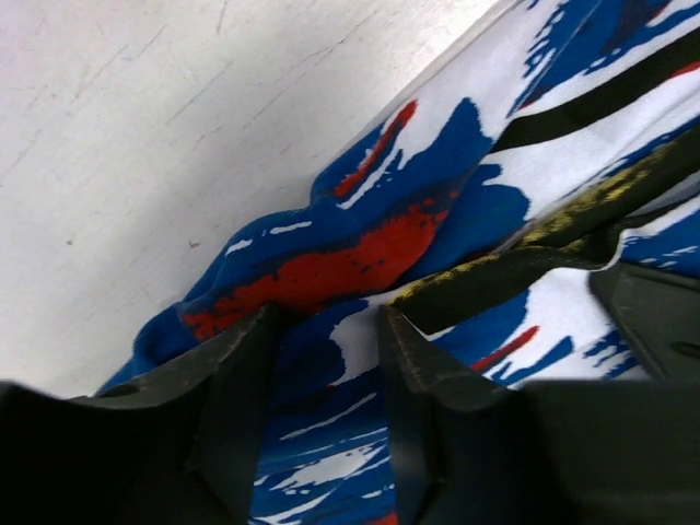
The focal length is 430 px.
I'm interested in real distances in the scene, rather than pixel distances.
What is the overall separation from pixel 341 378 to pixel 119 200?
10.2 cm

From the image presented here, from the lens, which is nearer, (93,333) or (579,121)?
(579,121)

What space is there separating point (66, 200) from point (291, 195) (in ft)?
0.265

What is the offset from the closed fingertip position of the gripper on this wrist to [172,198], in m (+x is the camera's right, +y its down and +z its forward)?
(-0.055, -0.041, 0.002)

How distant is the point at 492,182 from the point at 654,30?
0.188ft

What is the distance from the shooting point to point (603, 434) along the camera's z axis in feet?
0.103

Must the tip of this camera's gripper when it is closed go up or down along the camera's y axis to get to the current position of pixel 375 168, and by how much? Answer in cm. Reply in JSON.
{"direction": "up", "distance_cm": 4.7}

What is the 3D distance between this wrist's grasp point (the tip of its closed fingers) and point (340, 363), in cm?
1.9

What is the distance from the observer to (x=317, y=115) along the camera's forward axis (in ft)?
0.447

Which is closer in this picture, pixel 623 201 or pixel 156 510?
pixel 156 510

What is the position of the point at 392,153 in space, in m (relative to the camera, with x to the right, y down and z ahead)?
(0.015, -0.035, 0.131)

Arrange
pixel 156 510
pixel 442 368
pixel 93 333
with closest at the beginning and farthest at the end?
pixel 156 510 → pixel 442 368 → pixel 93 333

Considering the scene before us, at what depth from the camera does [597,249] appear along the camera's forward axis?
145 millimetres

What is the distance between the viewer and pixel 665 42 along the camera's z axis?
0.118 meters

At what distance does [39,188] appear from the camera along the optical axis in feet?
0.490

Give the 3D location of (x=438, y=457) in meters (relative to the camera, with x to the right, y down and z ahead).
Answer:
(0.014, 0.029, 0.064)

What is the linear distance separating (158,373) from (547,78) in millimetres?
129

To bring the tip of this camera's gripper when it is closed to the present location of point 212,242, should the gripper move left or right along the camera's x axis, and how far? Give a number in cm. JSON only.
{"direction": "left", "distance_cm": 4.3}

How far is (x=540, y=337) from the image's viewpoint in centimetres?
16.1

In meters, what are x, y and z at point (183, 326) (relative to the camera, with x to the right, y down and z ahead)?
(-0.053, 0.020, 0.144)

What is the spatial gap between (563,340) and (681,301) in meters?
0.040

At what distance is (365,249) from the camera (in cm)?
13.6

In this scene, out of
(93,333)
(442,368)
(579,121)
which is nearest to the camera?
(442,368)

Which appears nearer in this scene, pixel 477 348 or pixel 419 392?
pixel 419 392

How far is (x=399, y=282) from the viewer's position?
143mm

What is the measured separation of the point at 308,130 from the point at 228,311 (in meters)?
0.065

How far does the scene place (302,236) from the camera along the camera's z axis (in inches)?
5.31
